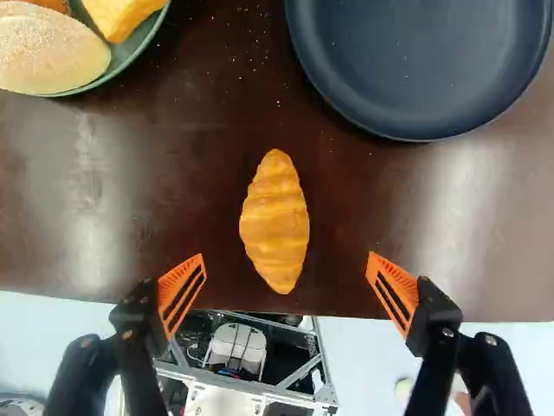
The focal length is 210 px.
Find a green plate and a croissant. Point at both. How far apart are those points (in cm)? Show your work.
Green plate: pixel (125, 52), depth ~ 19.4 cm
Croissant: pixel (273, 224), depth ~ 18.2 cm
Difference across the image ~ 22.1 cm
Depth difference = 19.4 - 18.2 = 1.2 cm
Straight-line distance = sqrt(difference across the image**2 + depth difference**2) = sqrt(22.1**2 + 1.2**2) = 22.1 cm
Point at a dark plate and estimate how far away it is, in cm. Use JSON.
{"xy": [414, 69], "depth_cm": 19.8}
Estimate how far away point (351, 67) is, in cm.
19.8
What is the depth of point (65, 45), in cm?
15.6
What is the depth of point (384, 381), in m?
1.269
